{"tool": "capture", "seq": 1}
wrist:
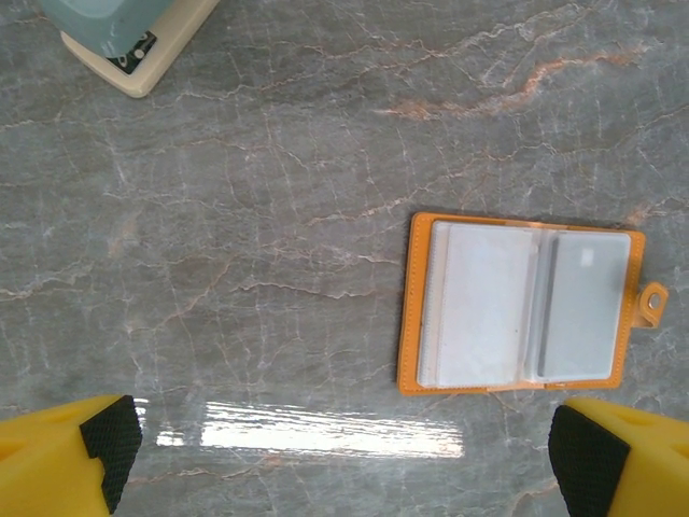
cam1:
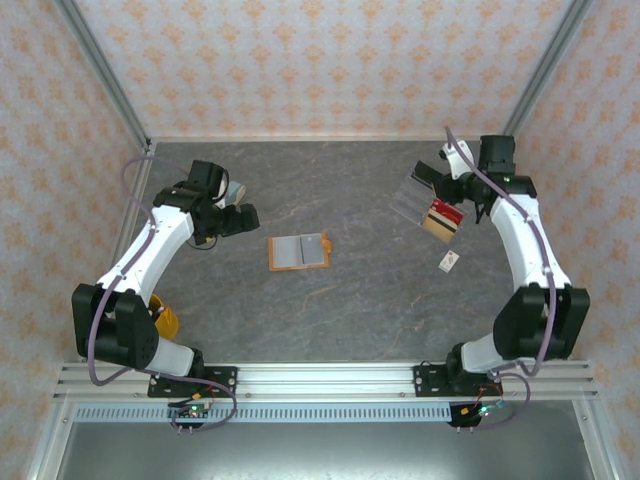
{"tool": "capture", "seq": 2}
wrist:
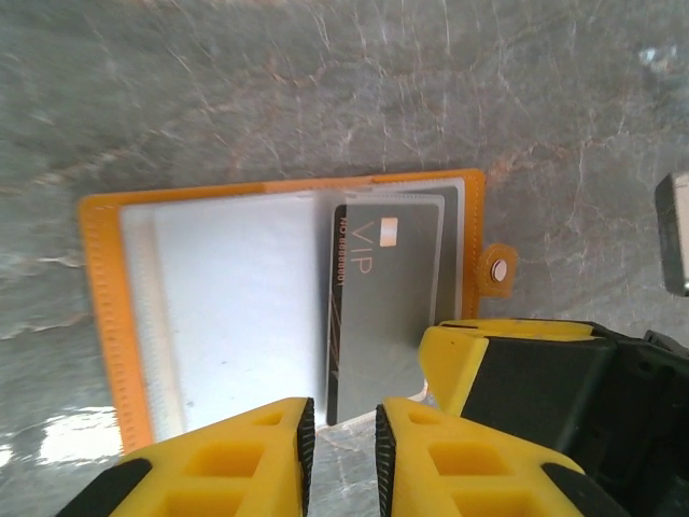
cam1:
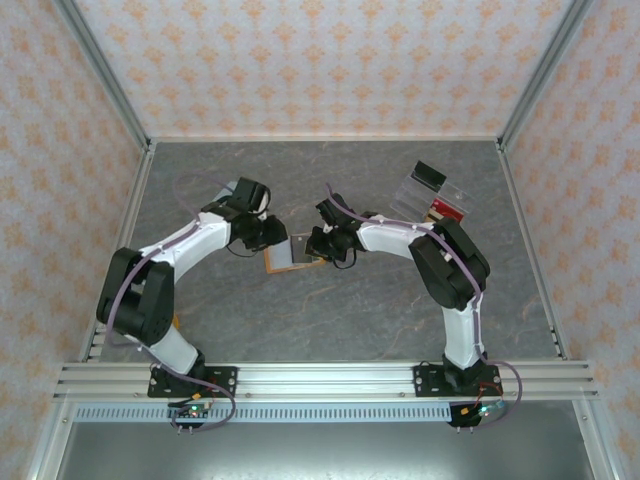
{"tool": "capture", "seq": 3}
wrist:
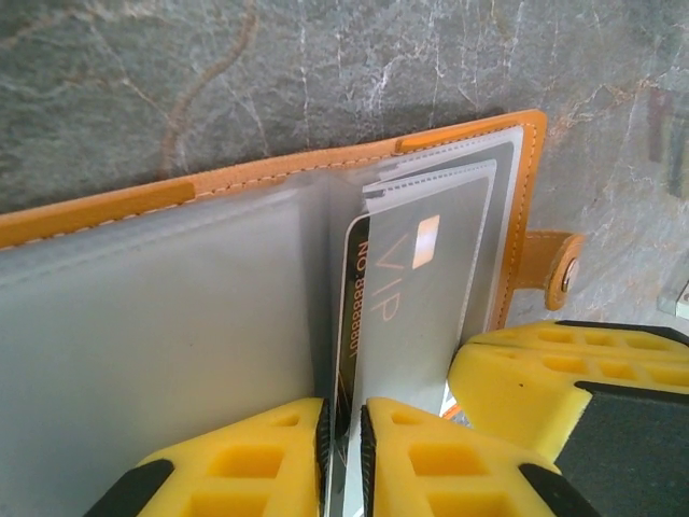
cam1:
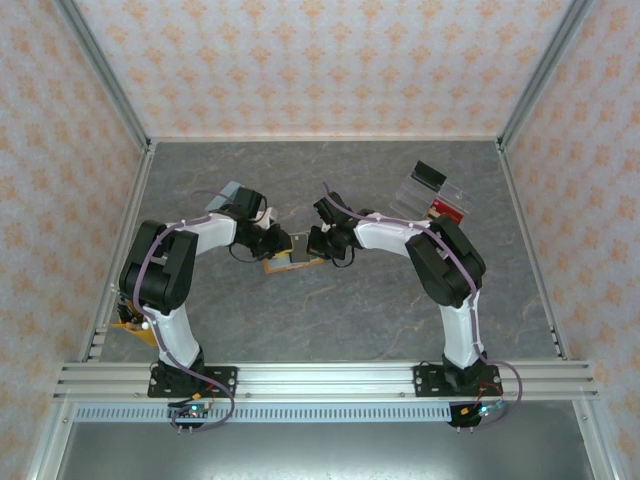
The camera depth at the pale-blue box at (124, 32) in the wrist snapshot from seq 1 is 151 millimeters.
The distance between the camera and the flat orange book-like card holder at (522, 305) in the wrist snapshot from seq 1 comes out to 250 millimeters.
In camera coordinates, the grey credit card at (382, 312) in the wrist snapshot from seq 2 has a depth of 173 millimeters.
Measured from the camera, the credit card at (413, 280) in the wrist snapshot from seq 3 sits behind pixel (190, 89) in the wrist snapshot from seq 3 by 36 millimeters.
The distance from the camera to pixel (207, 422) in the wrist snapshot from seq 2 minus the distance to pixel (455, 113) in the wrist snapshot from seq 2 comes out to -35 millimeters.
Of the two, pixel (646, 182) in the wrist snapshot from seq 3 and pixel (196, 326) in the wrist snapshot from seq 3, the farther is pixel (646, 182) in the wrist snapshot from seq 3.
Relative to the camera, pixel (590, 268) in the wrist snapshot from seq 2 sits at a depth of 247 millimeters.
